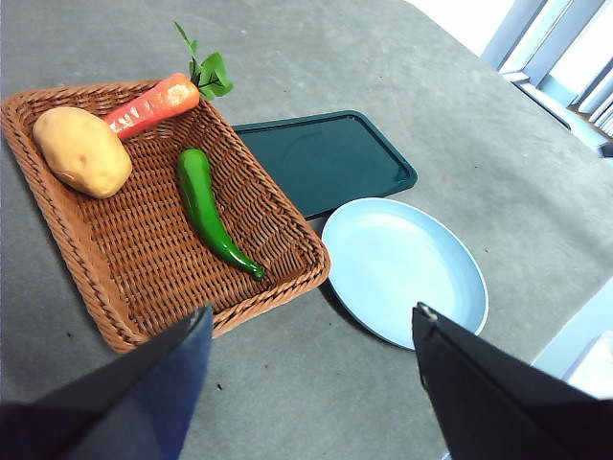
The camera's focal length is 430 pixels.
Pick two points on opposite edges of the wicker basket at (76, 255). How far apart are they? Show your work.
Physical size ≈ 19.7 cm
Edge pixels: (56, 243), (250, 150)
Apparent size = √((250 - 56)² + (243 - 150)²) = 215 px
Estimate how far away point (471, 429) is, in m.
0.10
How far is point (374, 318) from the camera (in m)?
0.44
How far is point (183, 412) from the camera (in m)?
0.10
